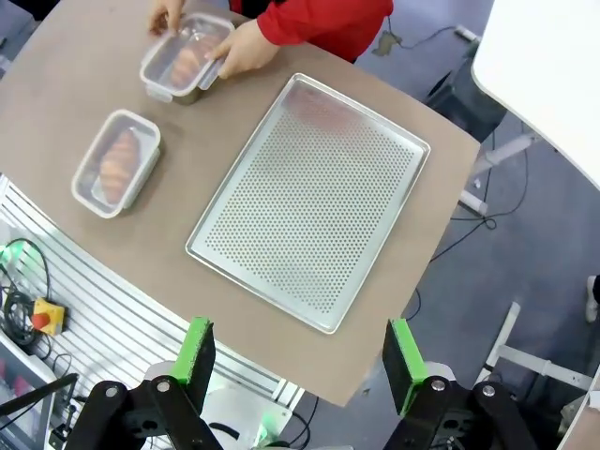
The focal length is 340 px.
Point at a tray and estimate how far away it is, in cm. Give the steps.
Pixel: (309, 200)
Edge pixels: (236, 159), (384, 242)
Apparent size = √((384 - 236)² + (242 - 159)²) = 170 px
Physical size ≈ 31.1 cm
Distance = focal length · physical size / apparent size = 340 · 31.1 / 170 = 62.2 cm
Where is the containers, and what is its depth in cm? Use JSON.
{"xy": [118, 162], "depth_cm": 57.4}
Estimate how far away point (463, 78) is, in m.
1.148
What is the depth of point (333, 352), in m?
0.588
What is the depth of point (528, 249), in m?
1.532
